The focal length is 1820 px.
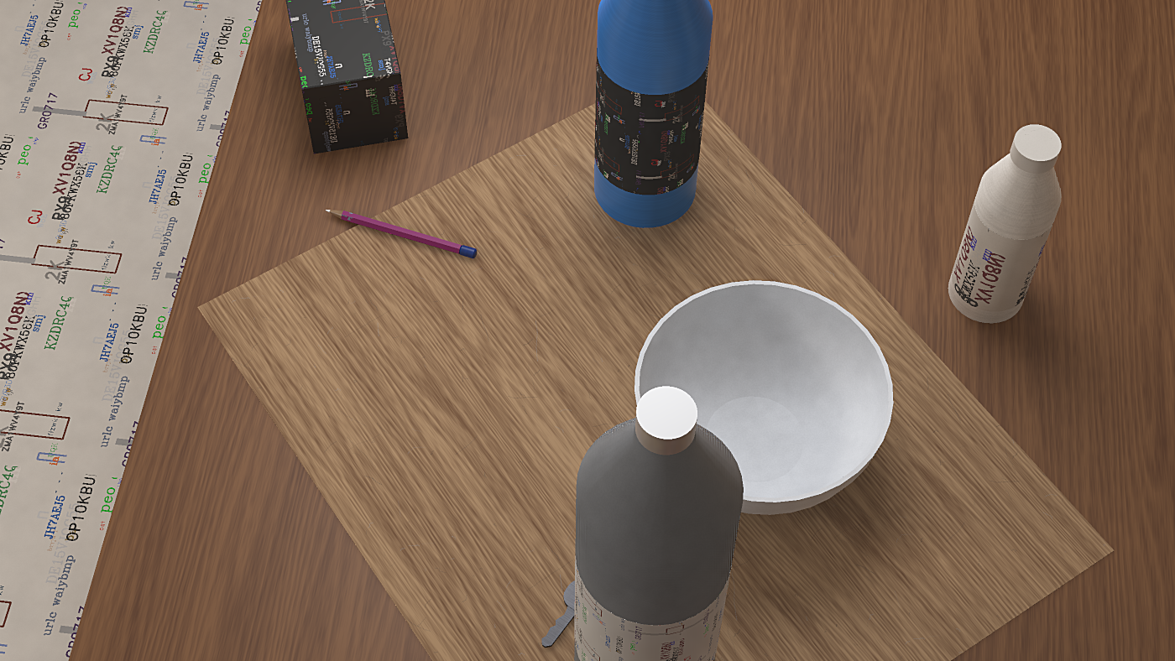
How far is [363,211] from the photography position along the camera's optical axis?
134.0cm

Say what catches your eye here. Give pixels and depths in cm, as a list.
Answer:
- bottle [1008,228]: 120.0 cm
- bowl [775,387]: 125.3 cm

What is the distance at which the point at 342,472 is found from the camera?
1.221 meters

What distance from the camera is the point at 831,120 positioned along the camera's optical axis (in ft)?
4.565

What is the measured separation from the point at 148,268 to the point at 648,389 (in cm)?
99.7

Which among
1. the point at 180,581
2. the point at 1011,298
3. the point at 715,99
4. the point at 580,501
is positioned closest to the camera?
the point at 580,501

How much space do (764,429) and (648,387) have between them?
0.091 m

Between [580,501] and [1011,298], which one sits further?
[1011,298]

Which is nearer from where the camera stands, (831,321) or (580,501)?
(580,501)

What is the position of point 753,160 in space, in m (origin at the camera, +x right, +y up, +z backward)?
(0.125, 0.128, -1.369)

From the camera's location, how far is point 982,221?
3.982 feet

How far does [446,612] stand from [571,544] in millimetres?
93

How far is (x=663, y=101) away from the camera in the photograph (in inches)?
47.81

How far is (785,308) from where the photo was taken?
1234 millimetres

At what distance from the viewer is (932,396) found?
4.128 feet

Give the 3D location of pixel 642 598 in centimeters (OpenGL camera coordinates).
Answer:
(2.9, -14.3, -96.9)

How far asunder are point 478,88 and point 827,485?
432mm

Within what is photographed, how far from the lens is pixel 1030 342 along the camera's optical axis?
128.4 cm
